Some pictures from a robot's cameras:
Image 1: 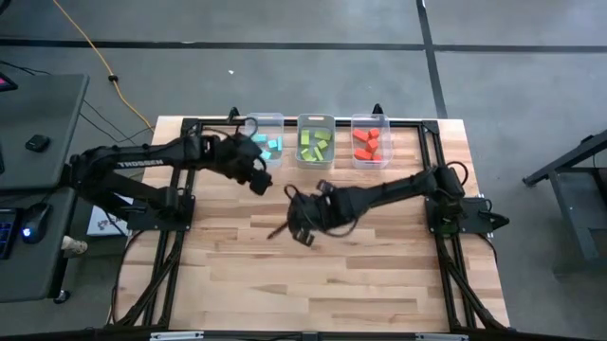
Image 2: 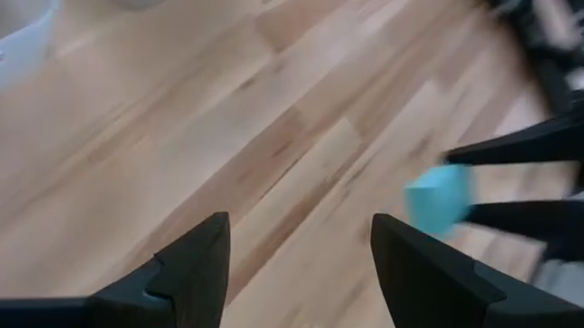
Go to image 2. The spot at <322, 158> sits fourteen inches from the camera.
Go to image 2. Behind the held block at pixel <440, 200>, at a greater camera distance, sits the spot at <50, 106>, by two inches.
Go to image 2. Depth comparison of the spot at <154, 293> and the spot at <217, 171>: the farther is the spot at <217, 171>.
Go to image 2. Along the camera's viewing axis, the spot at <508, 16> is twenty-one inches out.
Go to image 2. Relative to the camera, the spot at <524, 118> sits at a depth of twenty-two inches.
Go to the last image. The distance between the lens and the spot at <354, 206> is fourteen inches.
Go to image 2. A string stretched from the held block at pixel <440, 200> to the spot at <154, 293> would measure six inches.
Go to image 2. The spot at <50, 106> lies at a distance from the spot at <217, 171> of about five inches.
